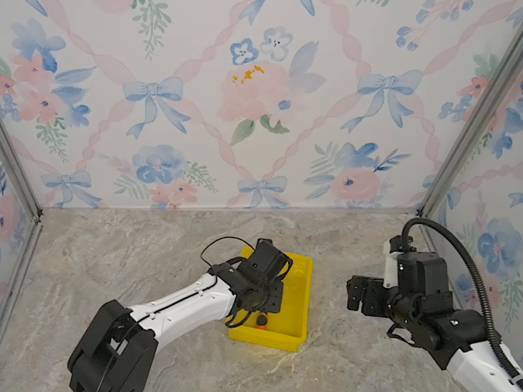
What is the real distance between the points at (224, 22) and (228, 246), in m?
0.548
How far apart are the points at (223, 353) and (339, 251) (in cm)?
44.2
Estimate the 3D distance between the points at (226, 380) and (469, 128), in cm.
85.6
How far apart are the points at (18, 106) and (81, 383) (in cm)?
76.7
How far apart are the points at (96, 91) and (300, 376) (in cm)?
81.6
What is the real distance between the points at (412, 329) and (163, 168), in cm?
77.8
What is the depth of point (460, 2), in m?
0.825
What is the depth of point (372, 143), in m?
1.091
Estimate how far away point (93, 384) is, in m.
0.517
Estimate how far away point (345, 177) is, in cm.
116.9
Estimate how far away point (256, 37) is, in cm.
88.1
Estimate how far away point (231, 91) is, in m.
0.975
